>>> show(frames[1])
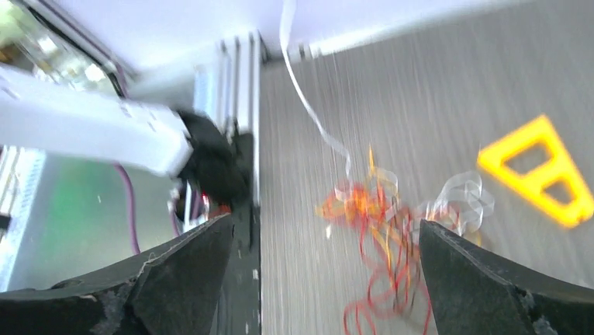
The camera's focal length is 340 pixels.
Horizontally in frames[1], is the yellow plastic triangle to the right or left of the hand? right
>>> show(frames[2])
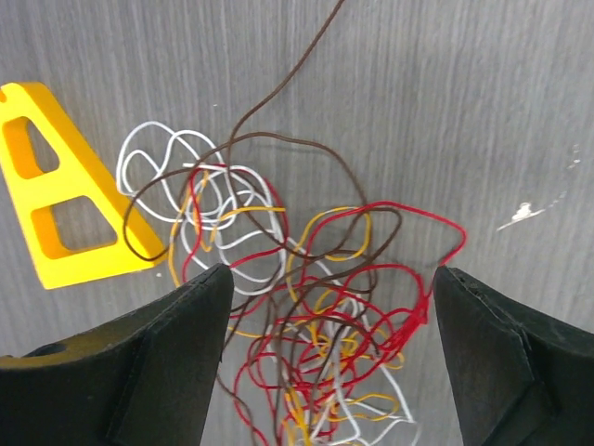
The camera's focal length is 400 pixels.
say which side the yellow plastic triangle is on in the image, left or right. left
